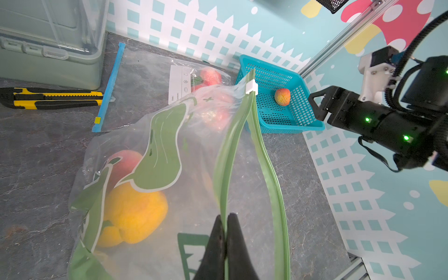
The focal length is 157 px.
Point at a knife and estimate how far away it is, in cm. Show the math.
Position in the image: (53, 98)
Endpoints: (51, 88), (51, 109)
Size in pixels = 109 - 88 = 21 px
Real size ≈ 4.0 cm
Depth = focal length · real size / size in pixels = 157 · 4.0 / 21 = 29.9 cm
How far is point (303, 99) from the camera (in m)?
0.69
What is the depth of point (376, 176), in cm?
54.0
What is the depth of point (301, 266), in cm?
42.9
